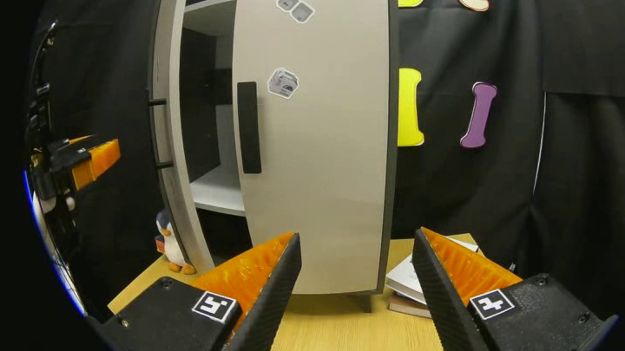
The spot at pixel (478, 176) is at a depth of 36.8 inches.
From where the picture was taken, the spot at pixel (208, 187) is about 25.0 inches away.
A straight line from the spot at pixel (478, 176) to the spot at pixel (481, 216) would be 9.2 inches long.
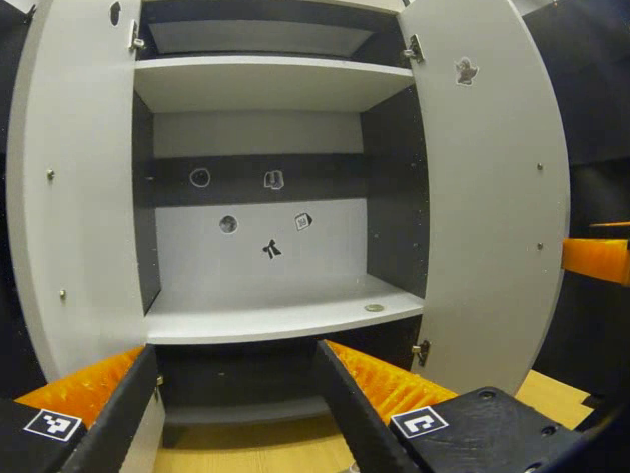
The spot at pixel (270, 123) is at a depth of 24.8 inches.
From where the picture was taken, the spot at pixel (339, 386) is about 5.1 inches away.
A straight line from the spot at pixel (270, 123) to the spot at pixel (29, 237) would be 22.3 inches long.
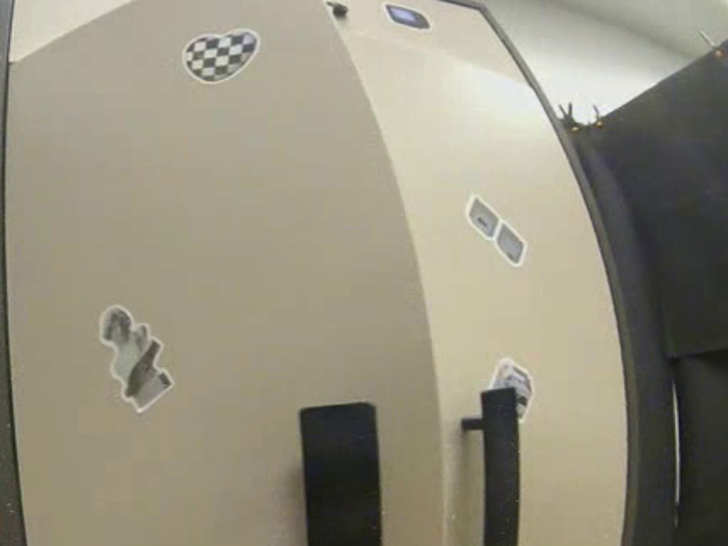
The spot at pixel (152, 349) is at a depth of 10.5 inches.
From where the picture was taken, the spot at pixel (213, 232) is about 11.2 inches away.
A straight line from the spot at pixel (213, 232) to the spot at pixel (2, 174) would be 6.2 inches long.
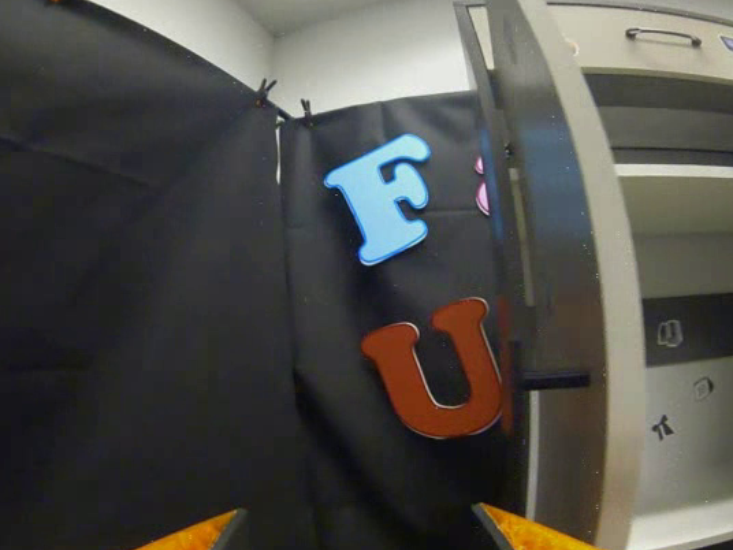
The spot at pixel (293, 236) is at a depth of 41.8 inches.
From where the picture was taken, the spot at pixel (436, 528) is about 34.6 inches away.
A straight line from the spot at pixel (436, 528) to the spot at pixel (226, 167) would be 40.9 inches long.
